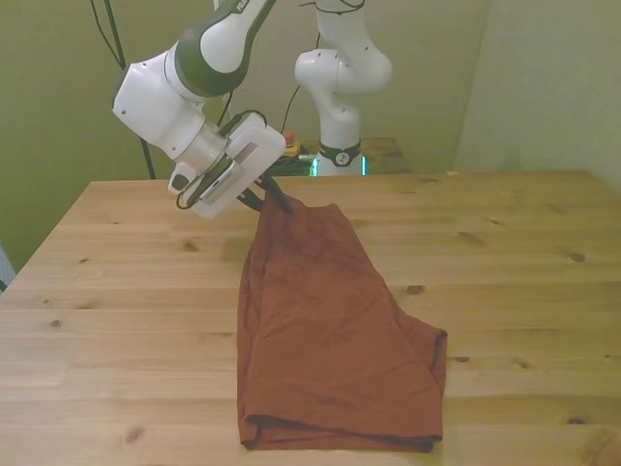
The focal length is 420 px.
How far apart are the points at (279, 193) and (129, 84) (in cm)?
29.6
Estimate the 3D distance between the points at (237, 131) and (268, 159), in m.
0.067
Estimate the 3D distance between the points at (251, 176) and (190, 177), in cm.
9.9
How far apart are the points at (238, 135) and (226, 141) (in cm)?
2.7
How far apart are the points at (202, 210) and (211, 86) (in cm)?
24.2
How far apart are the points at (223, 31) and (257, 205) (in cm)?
29.6
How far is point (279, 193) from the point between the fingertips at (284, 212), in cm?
4.7
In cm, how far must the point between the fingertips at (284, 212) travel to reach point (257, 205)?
5.5
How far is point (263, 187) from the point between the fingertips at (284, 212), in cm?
7.4
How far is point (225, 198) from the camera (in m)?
0.727
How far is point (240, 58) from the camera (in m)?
0.580
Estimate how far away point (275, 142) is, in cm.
66.6
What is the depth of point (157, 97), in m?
0.608
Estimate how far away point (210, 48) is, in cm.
55.3
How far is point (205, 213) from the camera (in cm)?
74.5
